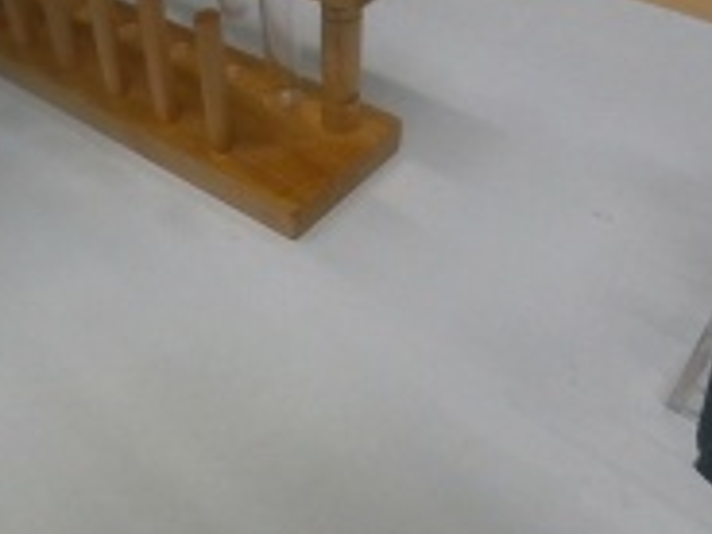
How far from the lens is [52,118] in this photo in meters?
0.35

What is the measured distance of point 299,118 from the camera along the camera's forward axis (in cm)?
33.2

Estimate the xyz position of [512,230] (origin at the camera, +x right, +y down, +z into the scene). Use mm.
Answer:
(54, -13, 316)

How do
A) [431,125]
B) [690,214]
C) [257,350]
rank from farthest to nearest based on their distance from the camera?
[431,125] → [690,214] → [257,350]

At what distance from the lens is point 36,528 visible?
0.22m

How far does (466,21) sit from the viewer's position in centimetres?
41.3

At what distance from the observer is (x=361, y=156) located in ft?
1.05

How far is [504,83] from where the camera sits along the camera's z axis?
37.9 cm

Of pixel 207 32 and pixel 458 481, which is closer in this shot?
pixel 458 481

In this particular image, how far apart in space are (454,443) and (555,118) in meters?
0.17

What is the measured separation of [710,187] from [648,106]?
0.168 feet

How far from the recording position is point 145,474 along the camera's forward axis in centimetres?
23.8

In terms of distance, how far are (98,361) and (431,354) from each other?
10.6cm

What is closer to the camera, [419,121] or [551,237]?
[551,237]

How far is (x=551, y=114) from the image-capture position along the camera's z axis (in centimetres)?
36.4

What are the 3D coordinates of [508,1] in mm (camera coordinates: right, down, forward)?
(72, -129, 425)

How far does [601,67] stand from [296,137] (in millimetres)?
148

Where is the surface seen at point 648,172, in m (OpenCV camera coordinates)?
(0.107, -0.036, 0.340)

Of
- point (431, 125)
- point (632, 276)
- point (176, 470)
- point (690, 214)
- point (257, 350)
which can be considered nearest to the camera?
point (176, 470)

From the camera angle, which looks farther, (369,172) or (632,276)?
(369,172)

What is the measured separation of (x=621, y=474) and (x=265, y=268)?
0.416 ft

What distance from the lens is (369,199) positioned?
324mm

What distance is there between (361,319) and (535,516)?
8.0cm
